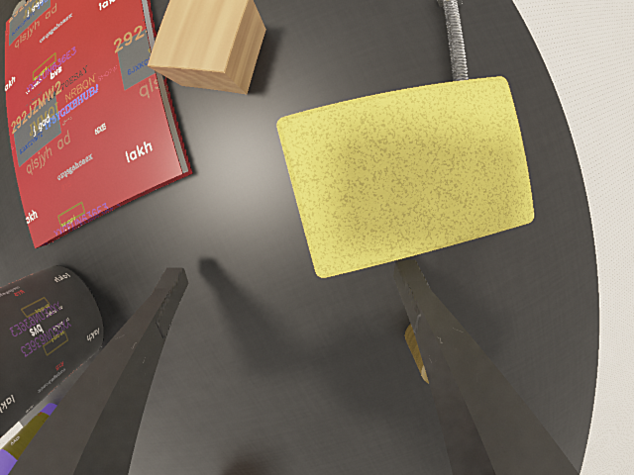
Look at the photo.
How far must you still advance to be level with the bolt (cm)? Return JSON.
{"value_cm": 4.1}

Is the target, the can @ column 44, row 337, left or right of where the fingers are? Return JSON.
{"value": "left"}

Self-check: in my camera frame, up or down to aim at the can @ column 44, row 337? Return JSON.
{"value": "down"}

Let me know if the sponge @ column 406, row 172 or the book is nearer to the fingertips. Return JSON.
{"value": "sponge"}

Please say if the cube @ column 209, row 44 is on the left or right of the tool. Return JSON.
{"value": "left"}

